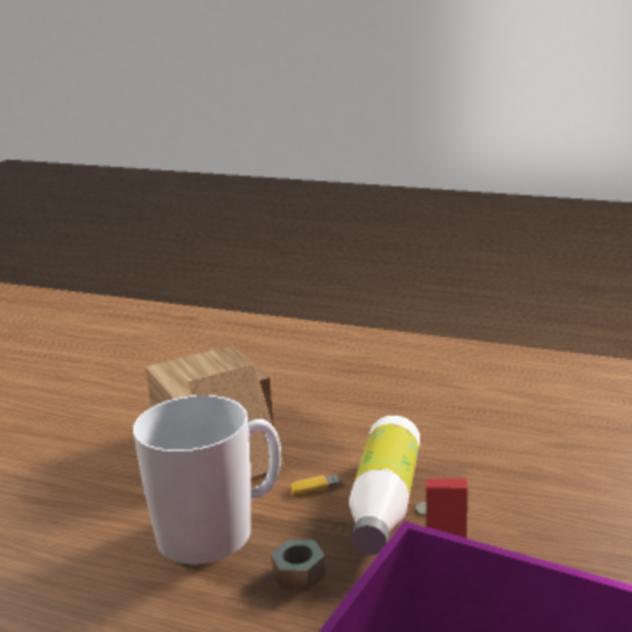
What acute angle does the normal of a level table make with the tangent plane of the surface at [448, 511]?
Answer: 0 deg
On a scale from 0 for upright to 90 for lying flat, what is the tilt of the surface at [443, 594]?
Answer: 0 deg
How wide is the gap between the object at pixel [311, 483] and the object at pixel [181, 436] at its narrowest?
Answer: 3.6 cm
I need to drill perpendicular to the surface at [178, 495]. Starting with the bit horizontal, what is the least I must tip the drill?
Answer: 3 deg
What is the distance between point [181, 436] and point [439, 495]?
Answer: 23.9 cm
